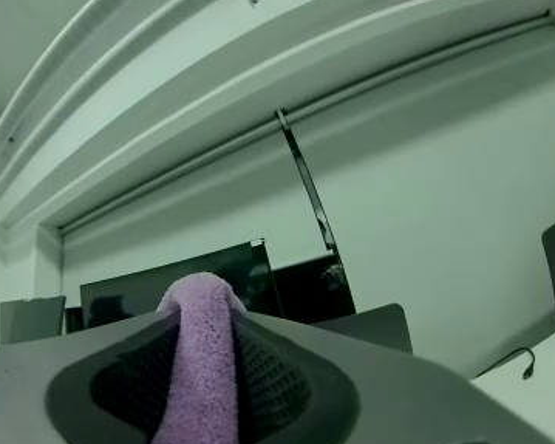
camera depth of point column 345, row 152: 93.6 centimetres
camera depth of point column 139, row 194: 117.0 centimetres
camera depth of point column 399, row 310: 52.9 centimetres
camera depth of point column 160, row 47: 90.4 centimetres
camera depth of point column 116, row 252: 115.2 centimetres
